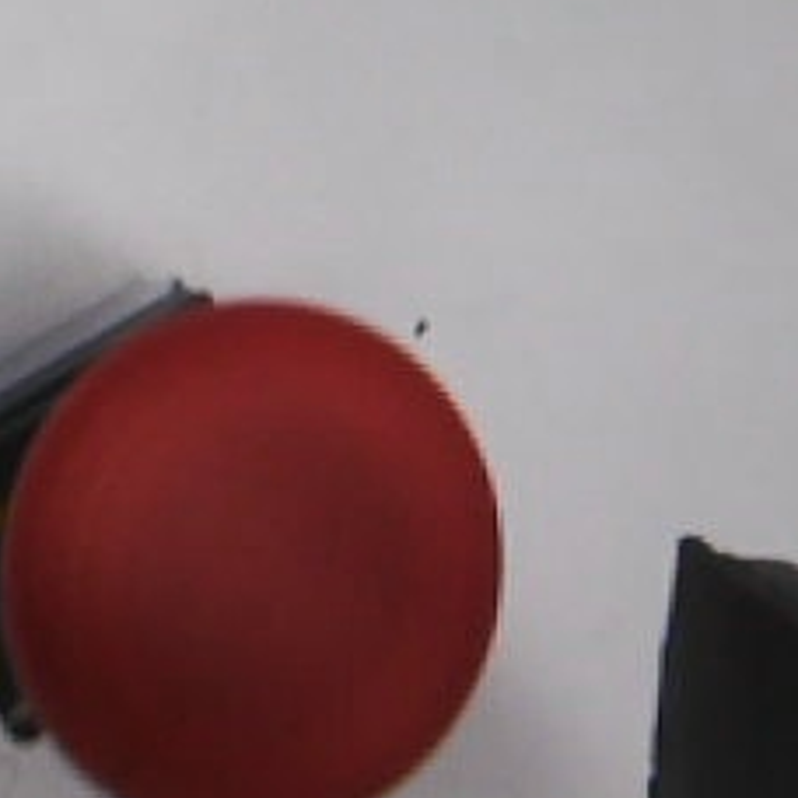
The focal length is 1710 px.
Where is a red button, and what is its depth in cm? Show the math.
Pixel: (257, 526)
Edge pixels: (5, 568), (498, 568)
Size in the image = 498 - 5 = 493 px
Actual size ~ 3.8 cm
Distance from the camera = focal length * actual size / size in the image = 1710 * 3.8 / 493 = 13.2 cm
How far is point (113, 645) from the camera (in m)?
0.123
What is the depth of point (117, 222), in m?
0.200
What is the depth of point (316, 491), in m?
0.127
